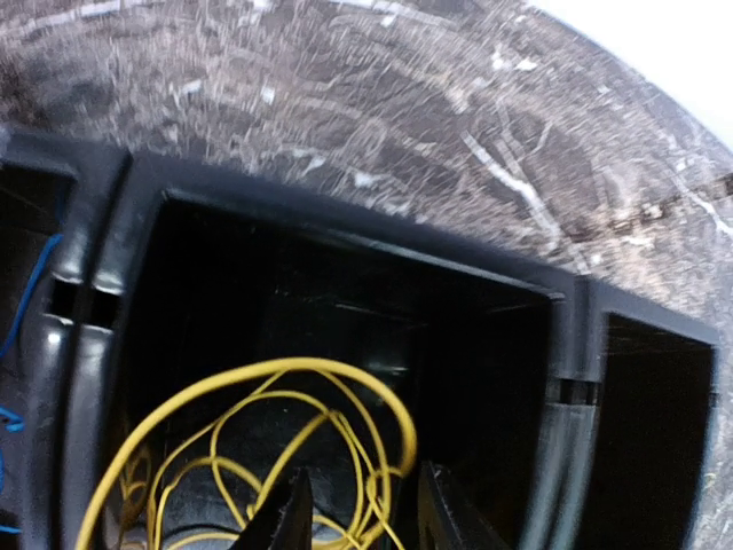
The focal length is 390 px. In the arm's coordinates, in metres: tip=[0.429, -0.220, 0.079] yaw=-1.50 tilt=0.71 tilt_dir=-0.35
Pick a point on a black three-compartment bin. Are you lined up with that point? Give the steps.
Black three-compartment bin: at (553, 389)
Going straight down, the gripper lands at: (317, 444)
Error right in the image ~ 0.046 m
Error up in the image ~ 0.023 m
Image right, in the arm's axes = (cos(yaw), sin(yaw)) = (cos(-1.50), sin(-1.50)) = (0.071, -0.997)
Image up, in the arm's axes = (-sin(yaw), cos(yaw)) = (0.997, 0.071)
Move = error right * image right + error up * image up = 0.046 * (0.071, -0.997) + 0.023 * (0.997, 0.071) = (0.026, -0.044) m
Goal = tip + move = (0.429, -0.220) + (0.026, -0.044) = (0.455, -0.264) m
Distance to move = sqrt(0.026**2 + (-0.044)**2) = 0.051 m
Lined up (within 0.02 m)? 0.051 >= 0.02, so no
